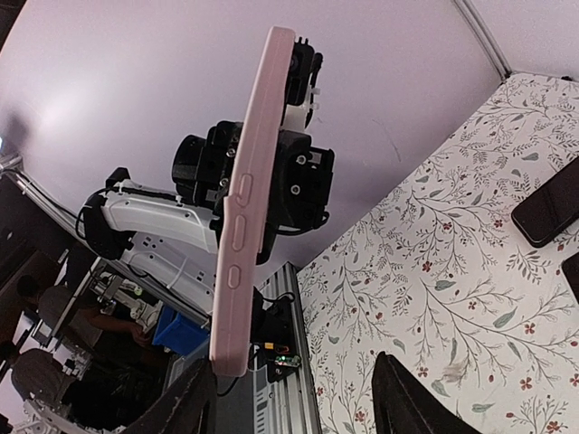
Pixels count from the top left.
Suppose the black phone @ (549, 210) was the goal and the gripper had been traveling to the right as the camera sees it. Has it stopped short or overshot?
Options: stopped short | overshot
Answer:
stopped short
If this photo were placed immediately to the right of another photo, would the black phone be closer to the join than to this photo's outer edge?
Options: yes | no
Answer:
no
